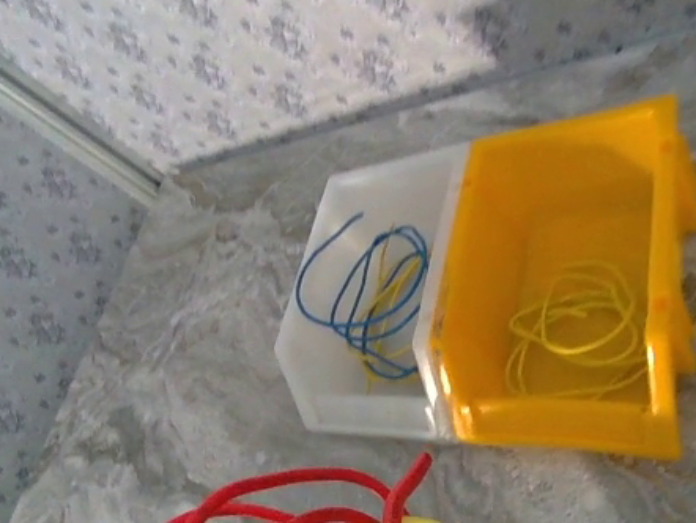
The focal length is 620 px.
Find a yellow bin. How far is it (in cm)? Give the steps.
Position in the image: (561, 333)
Opposite edges: (559, 445), (570, 120)
Span in the image = √((570 - 559)² + (445 - 120)²) = 325 px
Real span ≈ 18.1 cm
Distance from the camera = focal length · real span / span in the image = 620 · 18.1 / 325 = 34.5 cm
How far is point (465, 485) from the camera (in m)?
0.38
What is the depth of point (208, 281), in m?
0.65
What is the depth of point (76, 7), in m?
0.59
